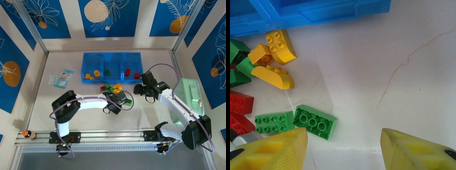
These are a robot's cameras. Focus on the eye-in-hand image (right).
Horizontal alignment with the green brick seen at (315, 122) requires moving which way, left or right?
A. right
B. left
B

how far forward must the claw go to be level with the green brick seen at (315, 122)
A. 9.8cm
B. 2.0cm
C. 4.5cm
A

